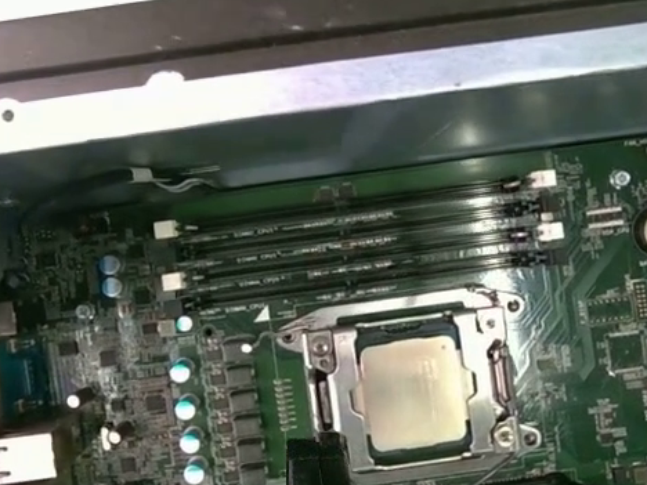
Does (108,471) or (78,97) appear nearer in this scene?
(78,97)

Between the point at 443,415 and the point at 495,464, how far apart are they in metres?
0.032

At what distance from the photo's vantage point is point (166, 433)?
0.724ft

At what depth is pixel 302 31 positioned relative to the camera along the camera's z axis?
77 mm

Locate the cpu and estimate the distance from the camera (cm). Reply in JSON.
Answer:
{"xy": [414, 391], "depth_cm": 22.1}

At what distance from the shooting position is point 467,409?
0.223 metres

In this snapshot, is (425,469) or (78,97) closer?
(78,97)

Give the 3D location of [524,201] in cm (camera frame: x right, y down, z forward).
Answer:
(8.0, -1.7, 22.5)

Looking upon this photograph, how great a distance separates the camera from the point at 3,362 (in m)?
0.206

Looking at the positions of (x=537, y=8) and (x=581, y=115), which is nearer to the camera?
(x=537, y=8)

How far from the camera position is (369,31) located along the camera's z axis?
79mm

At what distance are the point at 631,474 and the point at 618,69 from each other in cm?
21.4

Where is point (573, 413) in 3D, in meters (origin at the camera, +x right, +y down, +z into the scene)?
(0.104, 0.072, 0.234)

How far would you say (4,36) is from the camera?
0.074 metres

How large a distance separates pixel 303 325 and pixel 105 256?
0.275 ft

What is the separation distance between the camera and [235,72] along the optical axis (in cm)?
7.7

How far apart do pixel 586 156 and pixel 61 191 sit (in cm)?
20.5

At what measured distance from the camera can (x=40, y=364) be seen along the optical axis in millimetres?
215
